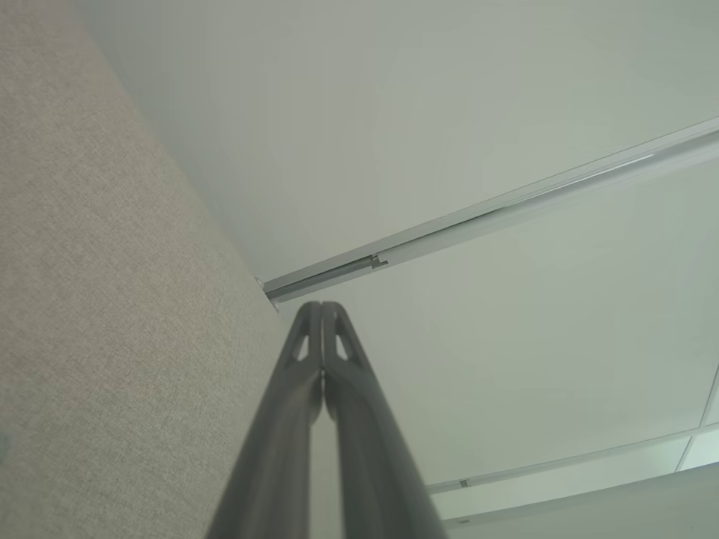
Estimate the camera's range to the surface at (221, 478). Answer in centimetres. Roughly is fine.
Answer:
23 cm
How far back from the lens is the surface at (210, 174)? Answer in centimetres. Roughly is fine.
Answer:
62 cm
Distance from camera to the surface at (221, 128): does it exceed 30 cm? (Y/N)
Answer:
Y
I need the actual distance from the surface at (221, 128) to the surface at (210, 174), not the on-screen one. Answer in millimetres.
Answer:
80 mm
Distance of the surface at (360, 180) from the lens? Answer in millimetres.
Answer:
678 mm
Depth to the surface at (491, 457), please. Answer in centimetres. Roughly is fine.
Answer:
121 cm
